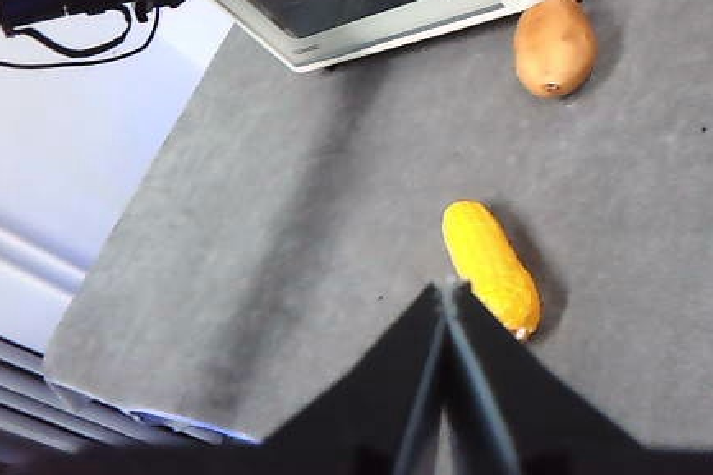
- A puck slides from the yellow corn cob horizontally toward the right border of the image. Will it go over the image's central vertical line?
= no
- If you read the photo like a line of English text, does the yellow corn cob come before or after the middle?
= after
